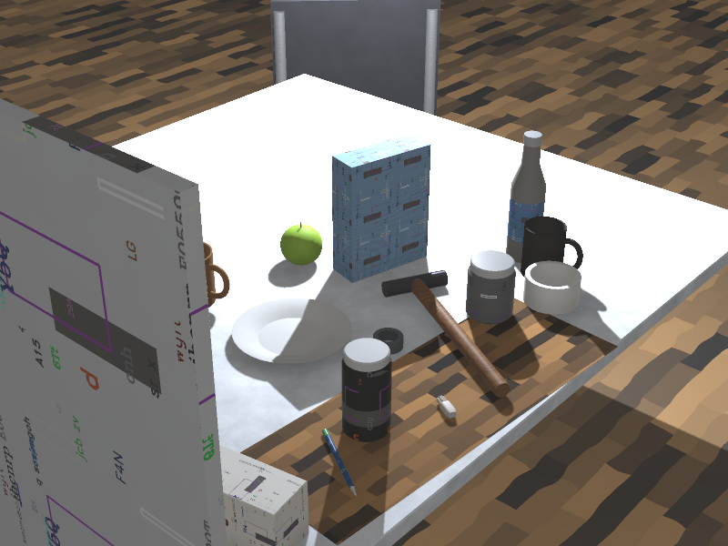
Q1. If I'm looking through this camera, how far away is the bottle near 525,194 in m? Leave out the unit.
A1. 1.88

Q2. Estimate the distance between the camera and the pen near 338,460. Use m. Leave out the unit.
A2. 1.47

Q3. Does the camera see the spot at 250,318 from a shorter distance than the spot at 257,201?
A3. yes

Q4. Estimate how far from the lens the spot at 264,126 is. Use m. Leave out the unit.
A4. 2.47

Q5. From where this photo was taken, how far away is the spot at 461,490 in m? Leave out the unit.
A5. 2.44

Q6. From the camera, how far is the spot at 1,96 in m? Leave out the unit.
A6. 4.46

